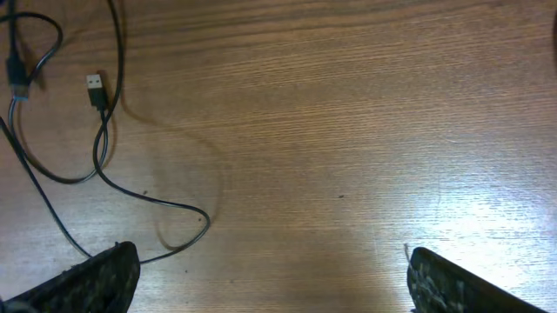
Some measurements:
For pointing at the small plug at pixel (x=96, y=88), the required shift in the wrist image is up.
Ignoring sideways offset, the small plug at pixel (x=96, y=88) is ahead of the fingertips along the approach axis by 206mm.
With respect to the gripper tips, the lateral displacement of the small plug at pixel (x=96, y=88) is 179mm left.
